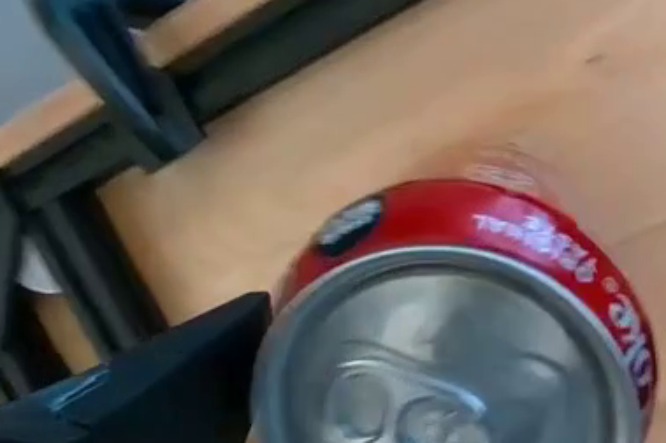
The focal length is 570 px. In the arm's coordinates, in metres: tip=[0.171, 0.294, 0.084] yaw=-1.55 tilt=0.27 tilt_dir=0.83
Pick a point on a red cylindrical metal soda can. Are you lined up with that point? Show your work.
Red cylindrical metal soda can: at (456, 368)
Where the gripper would land: (465, 324)
Gap right in the image ≈ 0.002 m
Gap up in the image ≈ 0.005 m, after correcting for the viewing angle (in raw pixels, the point is below the landing spot)
Image right, in the arm's axes = (cos(yaw), sin(yaw)) = (cos(-1.55), sin(-1.55)) = (0.021, -1.000)
Image up, in the arm's axes = (-sin(yaw), cos(yaw)) = (1.000, 0.021)
Move = gap right × image right + gap up × image up = 0.002 × (0.021, -1.000) + 0.005 × (1.000, 0.021) = (0.005, -0.002) m
Target = tip + move = (0.171, 0.294) + (0.005, -0.002) = (0.176, 0.292) m
Length of the move = √(0.005² + (-0.002)²) = 0.005 m
Lined up (within 0.02 m)? 0.005 < 0.02, so yes
